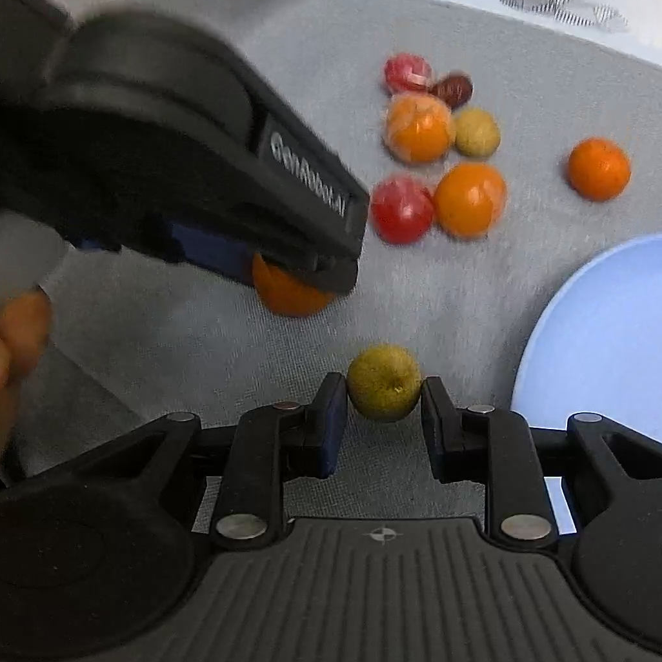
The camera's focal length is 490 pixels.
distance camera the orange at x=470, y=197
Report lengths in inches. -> 8.5 inches or so.
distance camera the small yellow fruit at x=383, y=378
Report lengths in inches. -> 5.5 inches or so.
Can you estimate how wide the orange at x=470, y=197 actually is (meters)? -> 0.033 meters or so.
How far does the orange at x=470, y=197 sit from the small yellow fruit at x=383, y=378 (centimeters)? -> They're about 10.7 centimeters apart.
